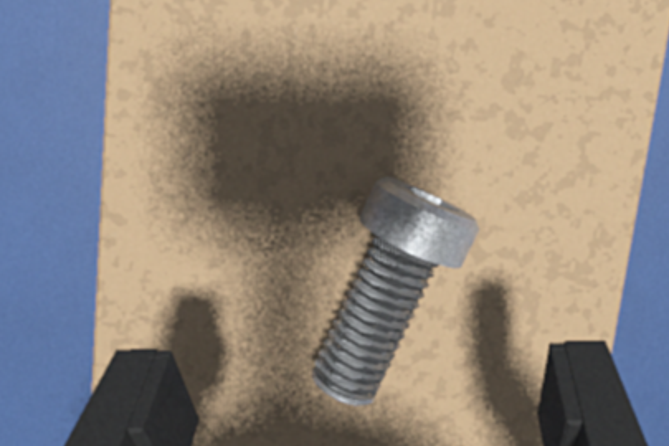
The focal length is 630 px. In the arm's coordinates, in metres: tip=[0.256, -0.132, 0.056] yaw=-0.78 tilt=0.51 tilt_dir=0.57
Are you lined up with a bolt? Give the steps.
Bolt: at (390, 284)
Spot straight below the gripper: (358, 318)
Error right in the picture ≈ 0.007 m
Error up in the picture ≈ 0.008 m
Picture right, in the arm's axes = (cos(yaw), sin(yaw)) = (cos(-0.78), sin(-0.78)) = (0.711, -0.703)
Picture up, in the arm's axes = (-sin(yaw), cos(yaw)) = (0.703, 0.711)
Move = error right · picture right + error up · picture up = 0.007 · (0.711, -0.703) + 0.008 · (0.703, 0.711) = (0.011, 0.001) m
Goal = tip + move = (0.256, -0.132) + (0.011, 0.001) = (0.267, -0.131) m
Distance to move = √(0.011² + 0.001²) = 0.011 m
Lined up (within 0.02 m)? 0.011 < 0.02, so yes
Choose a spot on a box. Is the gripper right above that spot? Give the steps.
Box: at (351, 91)
Spot straight below the gripper: (358, 318)
Error right in the picture ≈ 0.000 m
Error up in the picture ≈ 0.048 m
Picture right, in the arm's axes = (cos(yaw), sin(yaw)) = (cos(-0.78), sin(-0.78)) = (0.711, -0.703)
Picture up, in the arm's axes = (-sin(yaw), cos(yaw)) = (0.703, 0.711)
Move = error right · picture right + error up · picture up = 0.000 · (0.711, -0.703) + 0.048 · (0.703, 0.711) = (0.034, 0.034) m
Goal = tip + move = (0.256, -0.132) + (0.034, 0.034) = (0.290, -0.098) m
Distance to move = √(0.034² + 0.034²) = 0.048 m
Lined up (within 0.02 m)? 0.048 ≥ 0.02, so no
